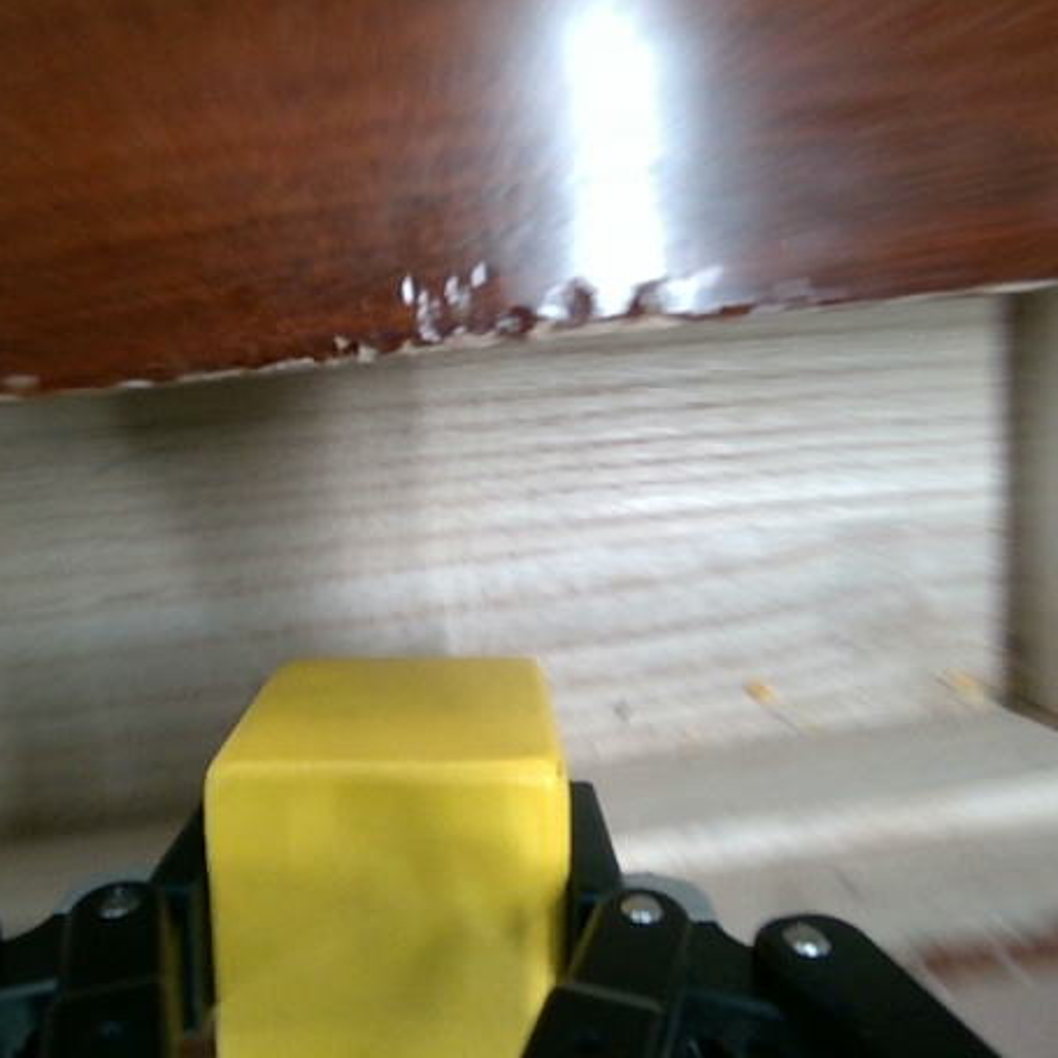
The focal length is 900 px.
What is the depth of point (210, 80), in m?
0.117
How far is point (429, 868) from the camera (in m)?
0.120
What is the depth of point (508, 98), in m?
0.121
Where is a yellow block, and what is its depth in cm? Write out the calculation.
Pixel: (387, 801)
Opposite edges: (210, 858), (568, 858)
Apparent span = 568 - 210 = 358 px
Actual span ≈ 4.8 cm
Distance = focal length · actual span / apparent span = 900 · 4.8 / 358 = 12.1 cm
